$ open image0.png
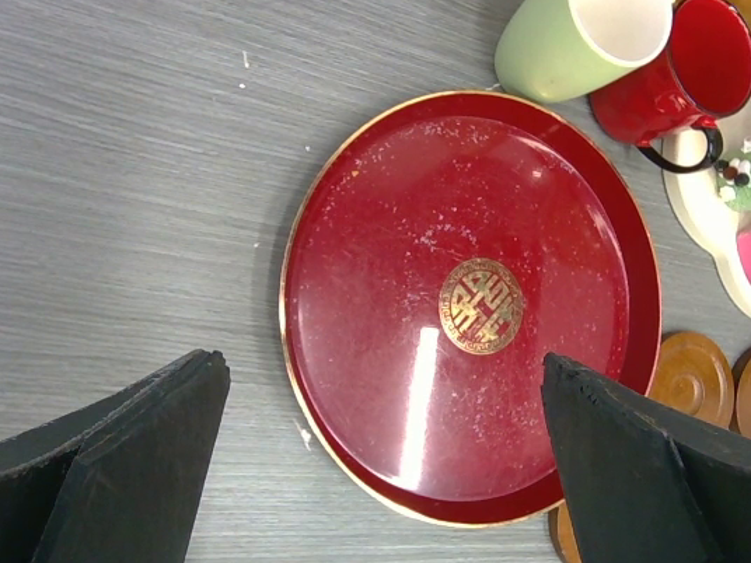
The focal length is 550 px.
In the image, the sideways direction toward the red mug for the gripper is right.
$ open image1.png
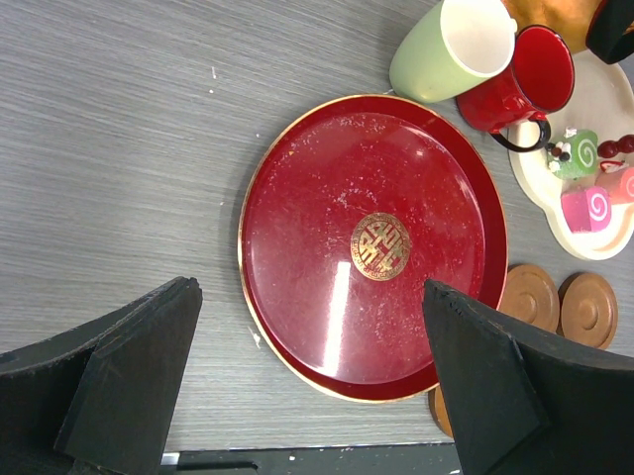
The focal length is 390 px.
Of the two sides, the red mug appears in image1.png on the right.
